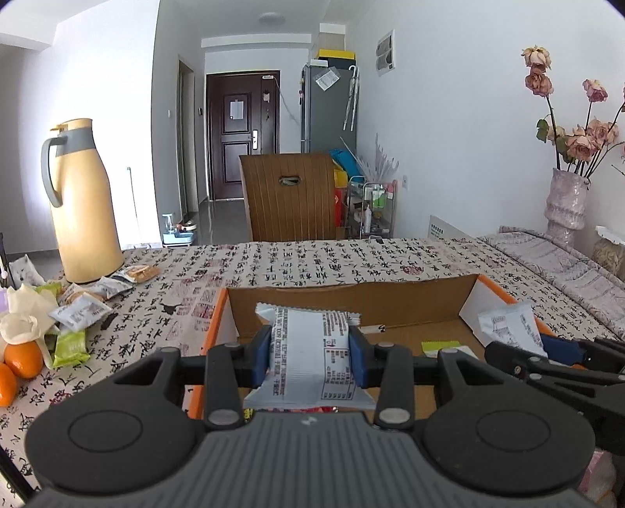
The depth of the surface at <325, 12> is 99 in.
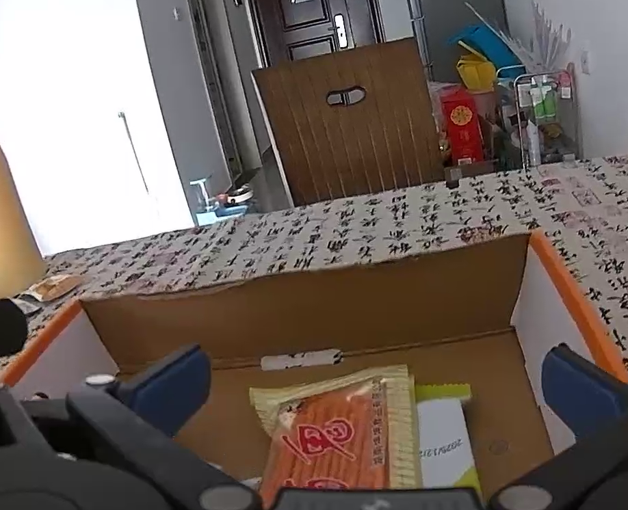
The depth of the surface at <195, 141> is 121 in.
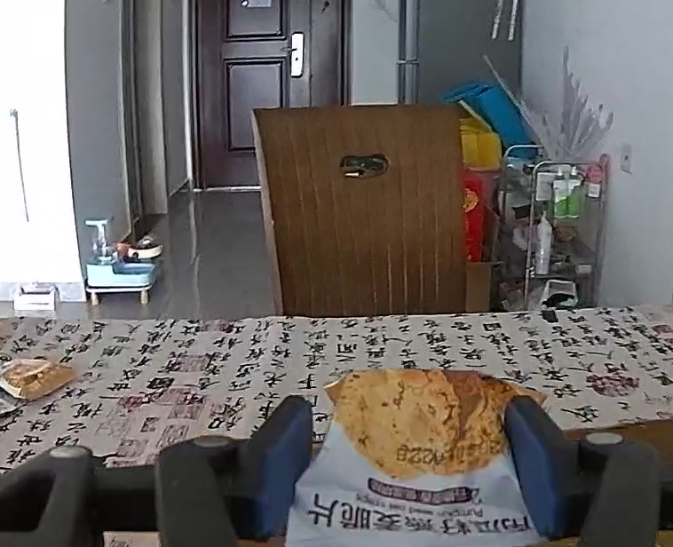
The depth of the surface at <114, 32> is 121 in.
